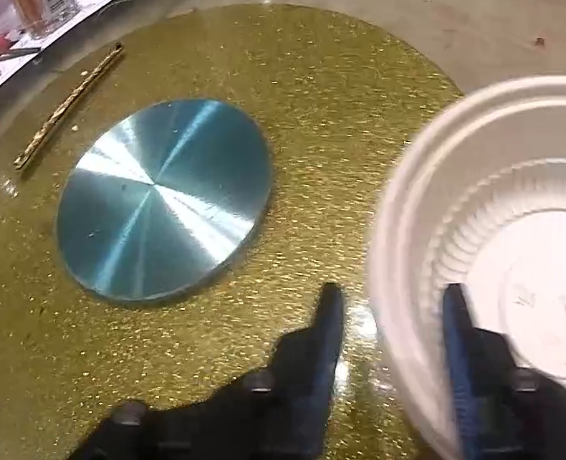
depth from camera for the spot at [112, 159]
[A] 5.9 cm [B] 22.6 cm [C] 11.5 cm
B
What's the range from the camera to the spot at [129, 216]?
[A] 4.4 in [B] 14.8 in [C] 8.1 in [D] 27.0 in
C
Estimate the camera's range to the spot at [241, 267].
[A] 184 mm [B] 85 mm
A
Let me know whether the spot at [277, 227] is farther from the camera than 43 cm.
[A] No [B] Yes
A
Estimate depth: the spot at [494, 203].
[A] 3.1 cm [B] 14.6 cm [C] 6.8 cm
B
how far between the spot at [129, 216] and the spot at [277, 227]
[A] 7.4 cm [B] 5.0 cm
A
